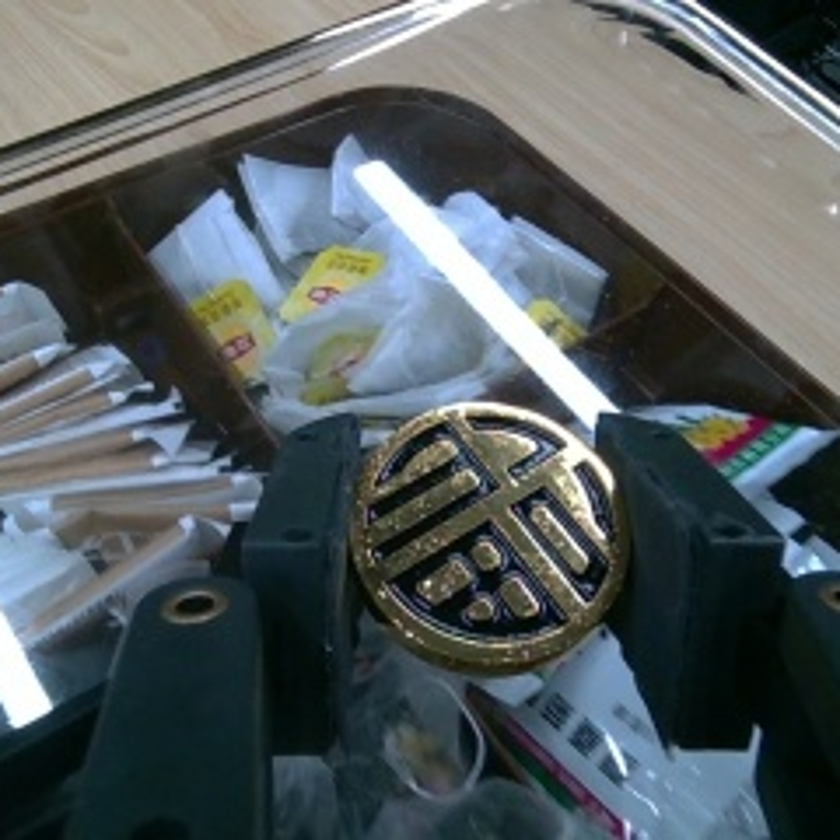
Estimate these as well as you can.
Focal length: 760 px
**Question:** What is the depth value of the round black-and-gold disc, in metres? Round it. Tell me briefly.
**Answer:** Maybe 0.09 m.

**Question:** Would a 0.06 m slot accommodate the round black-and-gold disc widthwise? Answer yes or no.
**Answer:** yes

